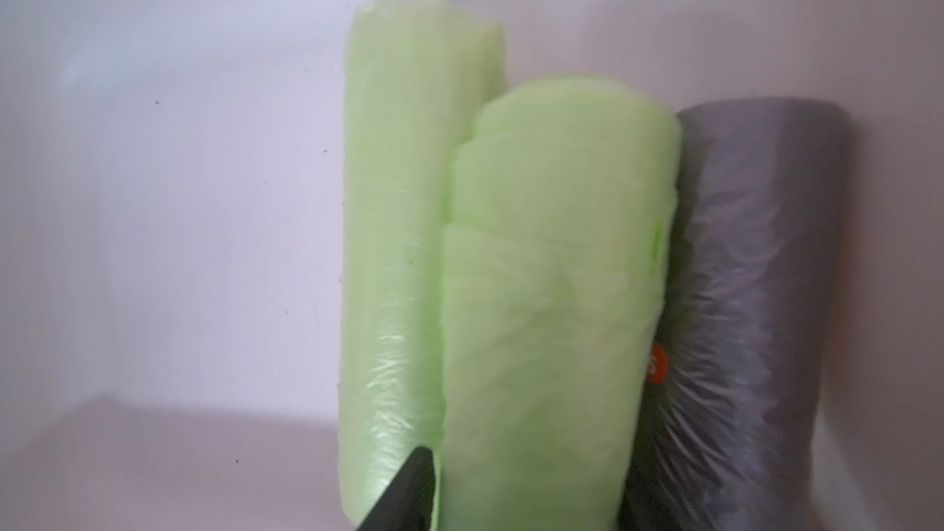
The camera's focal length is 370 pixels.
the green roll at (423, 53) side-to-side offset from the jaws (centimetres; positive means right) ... -2.2
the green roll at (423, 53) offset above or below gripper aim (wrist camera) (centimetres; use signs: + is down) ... -9.0
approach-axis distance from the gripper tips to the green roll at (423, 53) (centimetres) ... 3.8
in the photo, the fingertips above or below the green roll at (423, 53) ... below
